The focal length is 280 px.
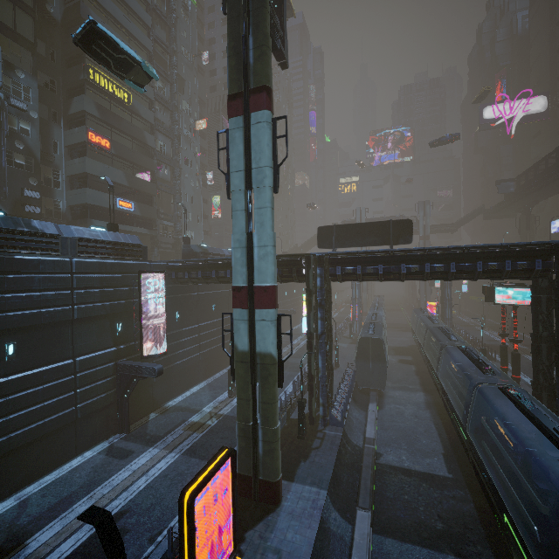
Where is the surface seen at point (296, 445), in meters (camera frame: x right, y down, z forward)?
(1.07, 10.39, 17.55)

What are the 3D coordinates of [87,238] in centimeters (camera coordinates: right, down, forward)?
(-1240, -268, 1808)

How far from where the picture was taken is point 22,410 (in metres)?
14.3

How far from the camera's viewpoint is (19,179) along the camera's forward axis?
23469 millimetres

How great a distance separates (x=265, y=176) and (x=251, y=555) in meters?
15.3

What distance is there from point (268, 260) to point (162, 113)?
40.3 metres

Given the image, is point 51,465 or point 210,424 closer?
point 51,465

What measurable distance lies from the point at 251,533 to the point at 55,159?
3441 cm

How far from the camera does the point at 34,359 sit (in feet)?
49.1

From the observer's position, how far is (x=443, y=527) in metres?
12.8

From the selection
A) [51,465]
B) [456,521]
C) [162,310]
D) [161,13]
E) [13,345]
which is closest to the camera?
[456,521]

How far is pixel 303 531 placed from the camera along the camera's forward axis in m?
11.6

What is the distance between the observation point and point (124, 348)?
19.9 meters

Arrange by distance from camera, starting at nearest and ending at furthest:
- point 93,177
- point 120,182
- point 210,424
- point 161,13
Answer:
point 210,424 < point 93,177 < point 120,182 < point 161,13

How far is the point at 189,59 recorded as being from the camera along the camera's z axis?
47.1 metres

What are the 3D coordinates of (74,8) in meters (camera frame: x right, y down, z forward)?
(-19.99, -26.47, 27.28)

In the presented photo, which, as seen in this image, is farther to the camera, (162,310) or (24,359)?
(162,310)

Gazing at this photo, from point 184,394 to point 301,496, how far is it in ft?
51.0

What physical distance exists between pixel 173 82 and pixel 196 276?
35068 millimetres

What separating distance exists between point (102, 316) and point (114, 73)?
14708 mm

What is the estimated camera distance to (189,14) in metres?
47.1

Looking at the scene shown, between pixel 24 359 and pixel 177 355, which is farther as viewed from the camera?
pixel 177 355

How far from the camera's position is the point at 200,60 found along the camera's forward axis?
5238 cm
